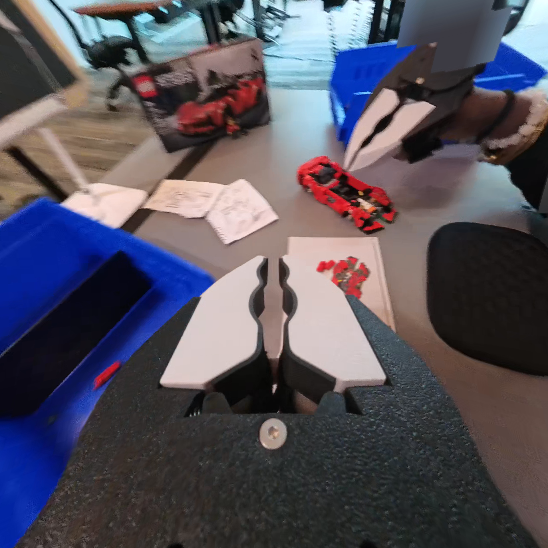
Can you tell me which is farther away, the black padded seat @ [489, 296] or the lego box @ [207, 98]?
The lego box.
From where this photo was taken, how far away is the grey table @ [296, 133] in mm?
517 mm.
How far does the open instruction booklet @ [326, 249] lie from the point of view of this shot in mm?
328 mm.
Depth of the point at [139, 288] from the viewer in mm?
305 mm.
Please tell me the depth of the point at [158, 317] as seen from the camera. (Unit: mm)
294 mm.
Depth to the point at [458, 218], please. (Unit: mm)
333 mm.
